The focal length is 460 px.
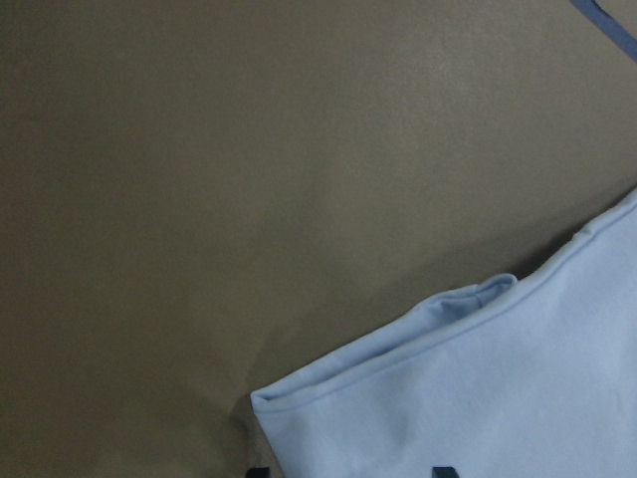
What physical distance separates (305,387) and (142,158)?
9.7cm

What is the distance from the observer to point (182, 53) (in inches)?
6.09

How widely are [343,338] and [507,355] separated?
0.07 metres

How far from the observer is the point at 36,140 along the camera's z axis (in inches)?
5.51

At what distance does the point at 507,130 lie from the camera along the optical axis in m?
0.20

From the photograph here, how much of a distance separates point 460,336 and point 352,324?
1.76 inches

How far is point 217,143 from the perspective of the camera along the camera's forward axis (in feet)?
0.52

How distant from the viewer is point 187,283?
15.5 centimetres

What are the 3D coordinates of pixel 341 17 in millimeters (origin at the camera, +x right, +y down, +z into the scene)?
(9, -84, 174)

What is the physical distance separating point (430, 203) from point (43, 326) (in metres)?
0.14

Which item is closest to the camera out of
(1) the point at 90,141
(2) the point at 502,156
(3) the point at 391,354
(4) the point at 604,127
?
(1) the point at 90,141

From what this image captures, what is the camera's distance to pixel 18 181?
5.45 inches

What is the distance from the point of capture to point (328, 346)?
6.77 inches

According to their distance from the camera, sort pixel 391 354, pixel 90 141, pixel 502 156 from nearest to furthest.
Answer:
pixel 90 141 < pixel 391 354 < pixel 502 156

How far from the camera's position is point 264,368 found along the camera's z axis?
0.537 feet

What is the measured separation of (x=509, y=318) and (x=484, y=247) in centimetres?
3.1

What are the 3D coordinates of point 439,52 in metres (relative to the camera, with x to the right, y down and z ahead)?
(0.049, -0.077, 0.189)

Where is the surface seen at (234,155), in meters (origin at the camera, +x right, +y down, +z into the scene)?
(-0.029, -0.030, 0.161)

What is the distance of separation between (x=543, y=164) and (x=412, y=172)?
0.07m

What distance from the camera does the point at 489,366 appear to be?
0.622 feet

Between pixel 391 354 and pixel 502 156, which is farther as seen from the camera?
pixel 502 156

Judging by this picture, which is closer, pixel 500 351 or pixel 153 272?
pixel 153 272

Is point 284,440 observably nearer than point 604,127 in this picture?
Yes
